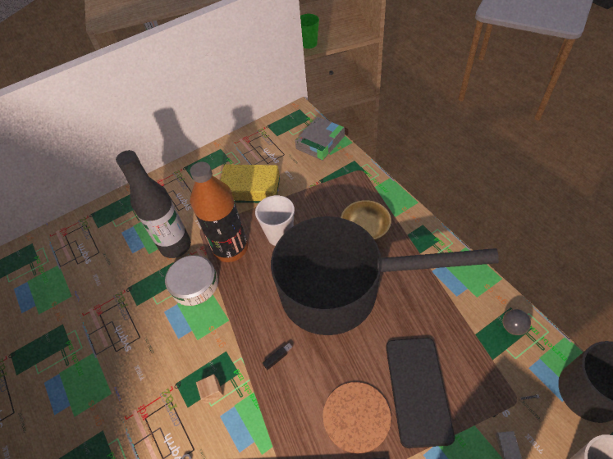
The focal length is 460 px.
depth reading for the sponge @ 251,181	888 mm
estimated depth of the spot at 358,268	793 mm
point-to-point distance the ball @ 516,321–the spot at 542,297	1168 mm
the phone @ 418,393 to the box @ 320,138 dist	540 mm
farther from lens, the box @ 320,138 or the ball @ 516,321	The box
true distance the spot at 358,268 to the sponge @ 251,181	271 mm
